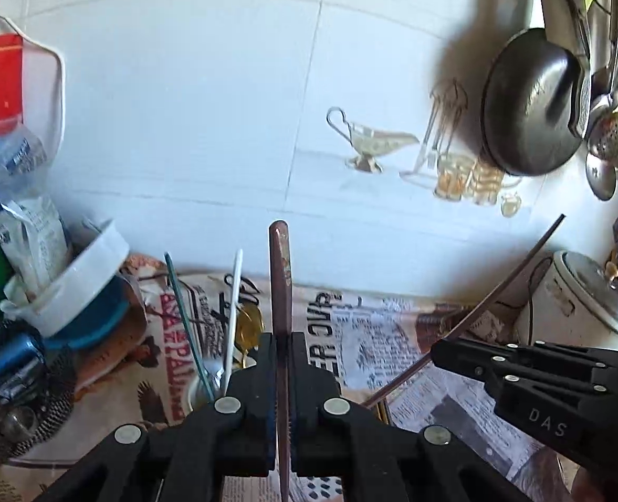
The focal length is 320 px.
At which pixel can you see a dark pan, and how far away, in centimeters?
(530, 117), 31.9 centimeters

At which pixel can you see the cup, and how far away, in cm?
(198, 393), 28.0 cm

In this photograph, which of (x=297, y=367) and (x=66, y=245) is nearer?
(x=297, y=367)

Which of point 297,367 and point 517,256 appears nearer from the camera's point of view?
point 297,367

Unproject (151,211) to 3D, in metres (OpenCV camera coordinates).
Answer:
(-0.228, -0.060, 0.428)

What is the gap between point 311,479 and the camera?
298 millimetres

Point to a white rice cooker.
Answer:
[582, 290]

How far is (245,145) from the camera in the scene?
394 mm

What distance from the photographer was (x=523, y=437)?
37.1 cm

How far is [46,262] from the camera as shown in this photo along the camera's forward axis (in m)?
0.271

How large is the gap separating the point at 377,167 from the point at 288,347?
1.191 ft

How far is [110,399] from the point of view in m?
0.315

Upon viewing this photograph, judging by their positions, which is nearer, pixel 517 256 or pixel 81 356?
pixel 81 356

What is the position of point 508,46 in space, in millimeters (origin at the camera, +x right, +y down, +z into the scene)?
(254, -254, 284)

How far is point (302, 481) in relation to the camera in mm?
294

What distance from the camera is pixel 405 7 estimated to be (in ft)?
0.998

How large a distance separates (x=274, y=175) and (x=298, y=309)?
0.741 ft

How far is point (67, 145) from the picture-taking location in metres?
0.351

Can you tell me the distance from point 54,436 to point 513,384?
438 mm

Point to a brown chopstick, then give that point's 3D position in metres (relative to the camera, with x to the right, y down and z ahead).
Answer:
(281, 285), at (-0.011, 0.014, 0.132)

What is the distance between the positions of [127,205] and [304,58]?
320mm
